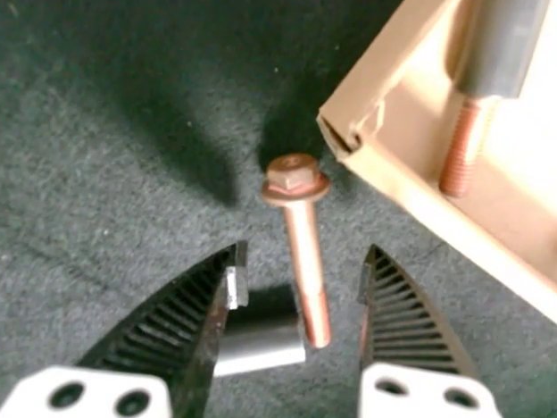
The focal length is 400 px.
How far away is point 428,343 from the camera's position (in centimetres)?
9.0

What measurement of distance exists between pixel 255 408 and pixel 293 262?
0.082 meters

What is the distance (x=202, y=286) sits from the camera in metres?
0.110

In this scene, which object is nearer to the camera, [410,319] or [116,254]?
[410,319]

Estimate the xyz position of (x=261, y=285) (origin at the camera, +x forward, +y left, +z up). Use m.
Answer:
(0.147, 0.006, -0.028)

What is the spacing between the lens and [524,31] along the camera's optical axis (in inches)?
4.30

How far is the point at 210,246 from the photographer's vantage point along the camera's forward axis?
139mm

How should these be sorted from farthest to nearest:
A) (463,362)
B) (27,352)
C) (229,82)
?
(27,352) → (229,82) → (463,362)

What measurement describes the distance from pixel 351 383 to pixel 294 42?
13.8 centimetres

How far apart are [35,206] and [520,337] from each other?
0.190 metres

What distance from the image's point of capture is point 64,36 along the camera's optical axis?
0.109m

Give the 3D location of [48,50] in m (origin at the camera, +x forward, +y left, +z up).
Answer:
(0.110, 0.063, 0.044)

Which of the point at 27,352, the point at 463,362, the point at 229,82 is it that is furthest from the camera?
the point at 27,352

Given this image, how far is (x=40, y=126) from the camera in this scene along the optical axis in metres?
0.118

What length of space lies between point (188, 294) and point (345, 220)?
0.203 ft

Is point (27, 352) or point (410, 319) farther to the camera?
point (27, 352)

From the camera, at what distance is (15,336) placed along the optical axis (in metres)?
0.148

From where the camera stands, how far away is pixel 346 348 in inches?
6.56

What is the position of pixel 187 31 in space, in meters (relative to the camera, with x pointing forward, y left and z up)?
(0.111, 0.025, 0.049)

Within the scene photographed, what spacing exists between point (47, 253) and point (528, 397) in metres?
0.210

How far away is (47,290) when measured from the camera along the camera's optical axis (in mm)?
140

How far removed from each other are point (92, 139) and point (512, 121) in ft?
0.442

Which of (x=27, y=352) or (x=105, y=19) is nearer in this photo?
(x=105, y=19)
